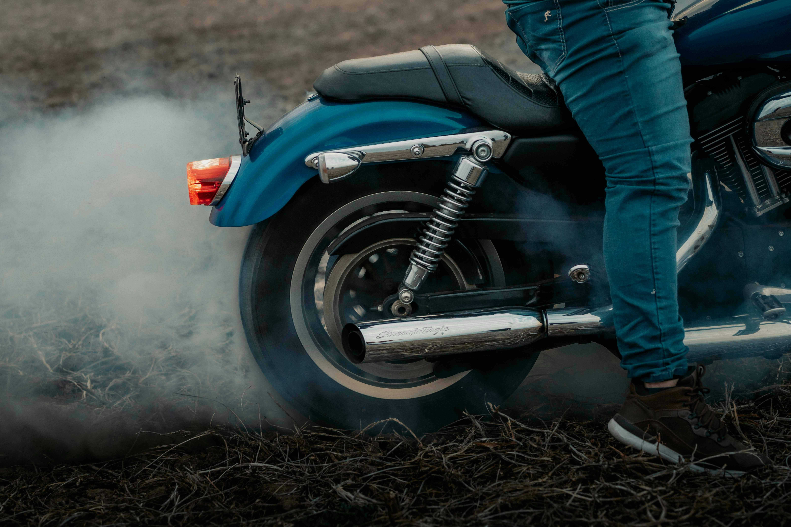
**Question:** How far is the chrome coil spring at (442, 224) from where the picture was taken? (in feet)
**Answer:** Roughly 5.2 ft from the viewpoint.

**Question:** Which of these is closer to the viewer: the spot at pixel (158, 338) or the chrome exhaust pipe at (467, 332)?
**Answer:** It looks like the chrome exhaust pipe at (467, 332) is nearer.

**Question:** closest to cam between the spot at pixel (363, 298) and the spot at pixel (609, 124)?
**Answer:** The spot at pixel (609, 124) is nearer the lens.

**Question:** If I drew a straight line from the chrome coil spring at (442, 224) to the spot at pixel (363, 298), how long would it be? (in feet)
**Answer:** The distance is about 0.9 ft.

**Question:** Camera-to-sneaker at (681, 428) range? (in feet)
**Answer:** Looks like 4.8 ft.

